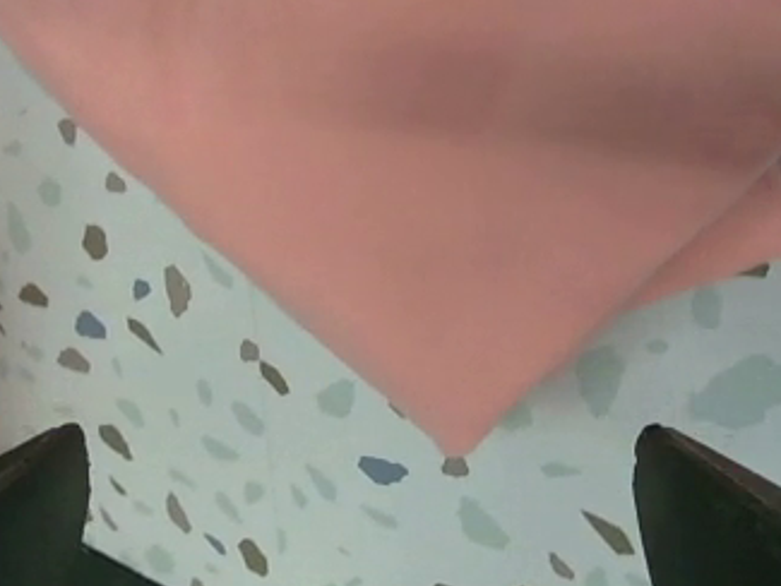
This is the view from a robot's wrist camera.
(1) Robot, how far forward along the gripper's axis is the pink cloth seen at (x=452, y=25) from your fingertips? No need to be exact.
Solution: 4 in forward.
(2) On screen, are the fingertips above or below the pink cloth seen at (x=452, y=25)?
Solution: Below.
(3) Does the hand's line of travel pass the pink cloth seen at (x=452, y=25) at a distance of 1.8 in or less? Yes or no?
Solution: Yes
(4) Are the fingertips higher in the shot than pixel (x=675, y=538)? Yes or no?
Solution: Yes.
